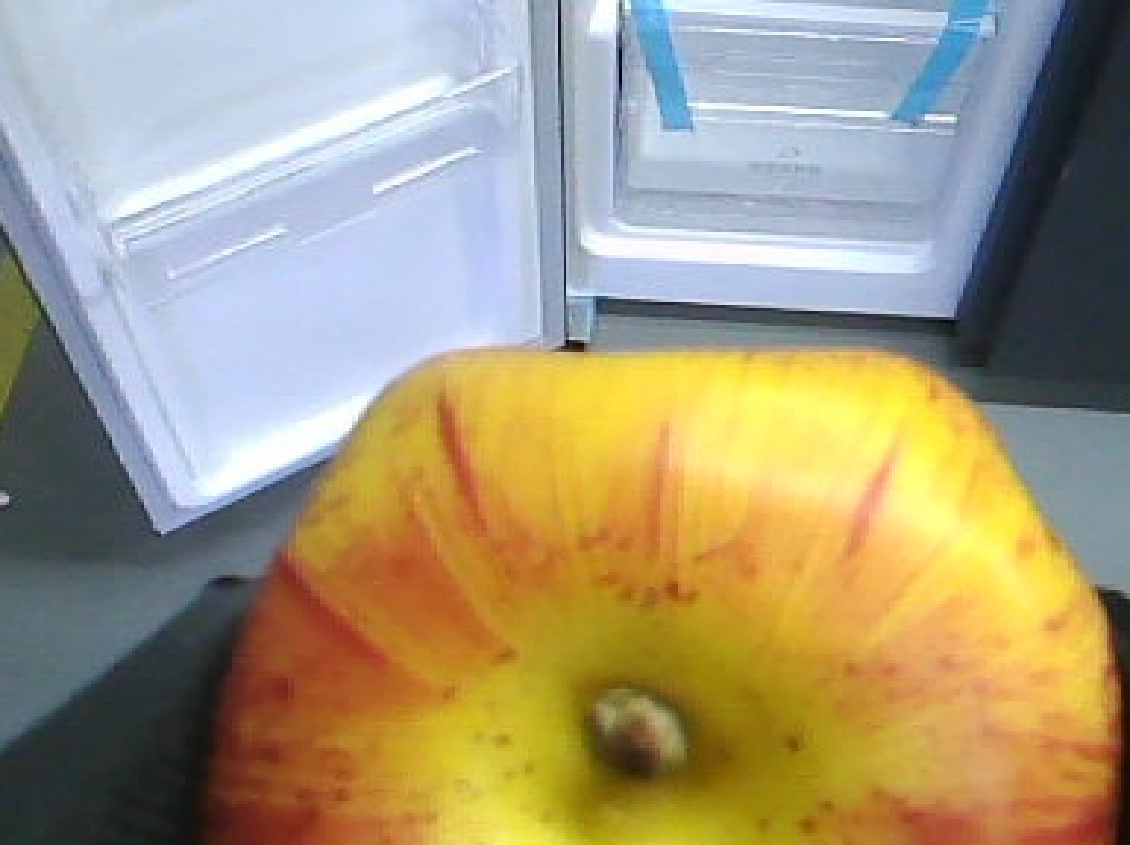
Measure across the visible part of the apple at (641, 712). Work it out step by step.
Real span ≈ 6.0 cm
Endpoints: (221, 712), (1119, 712)
Span in pixels = 1119 − 221 = 898 px
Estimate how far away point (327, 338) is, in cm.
109.1
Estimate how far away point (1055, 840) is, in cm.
8.3
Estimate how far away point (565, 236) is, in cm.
123.2
